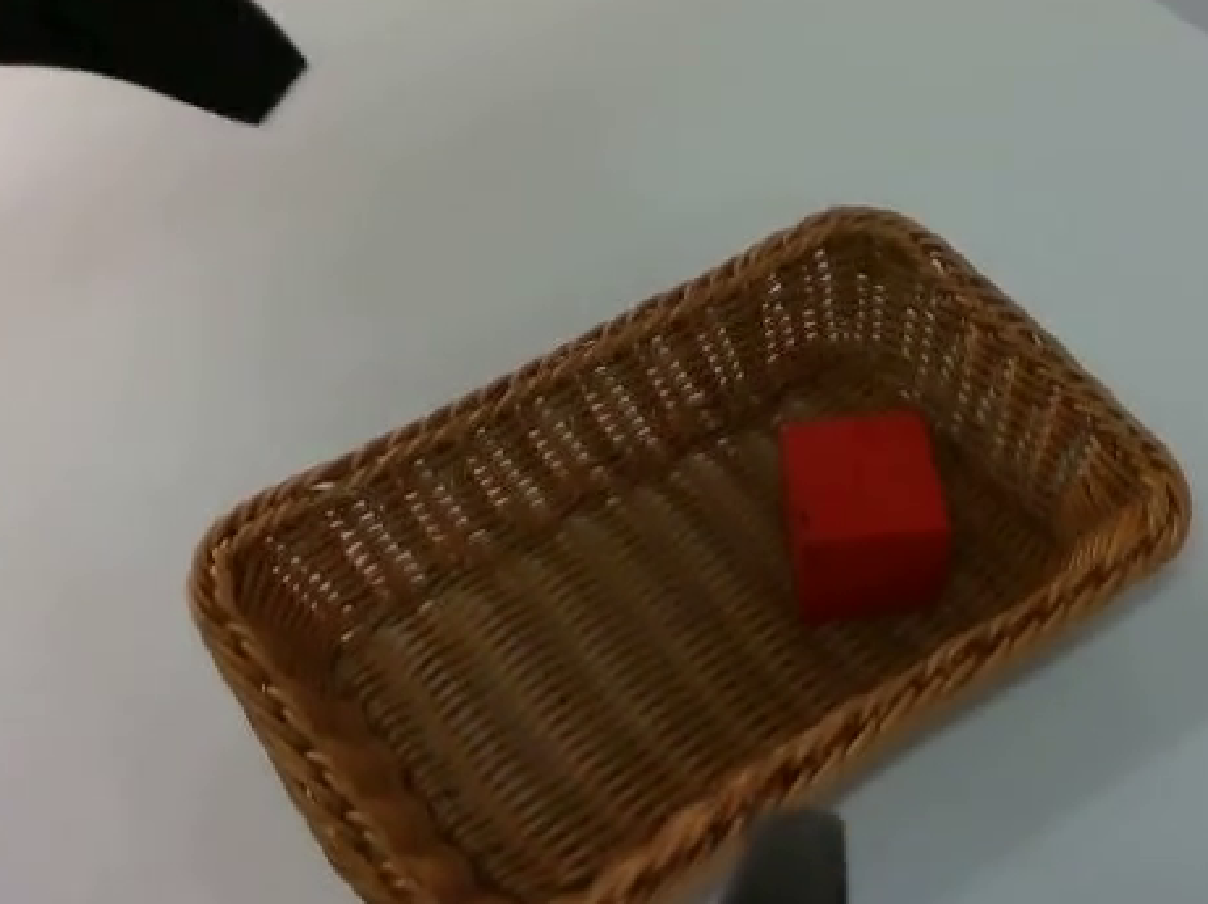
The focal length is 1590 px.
### How wide is the block located at (860, 475) where the fingers would close on it? Round it. Spell it out.
five centimetres

### Quick question, how long is the basket? Round it. Spell it out.
thirty centimetres

### Where along the depth axis is the block located at (860, 475), counting from the camera? Round it. Spell it out.
fifty-three centimetres

### Where along the depth axis is the basket, counting from the camera? Round it. Spell it out.
fifty-five centimetres

